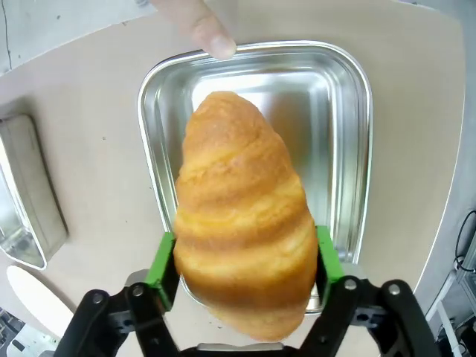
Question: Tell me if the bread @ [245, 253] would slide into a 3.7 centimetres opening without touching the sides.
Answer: no

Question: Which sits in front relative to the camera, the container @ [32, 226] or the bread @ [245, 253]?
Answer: Of the bread @ [245, 253] and the container @ [32, 226], the one nearer the lens is the bread.

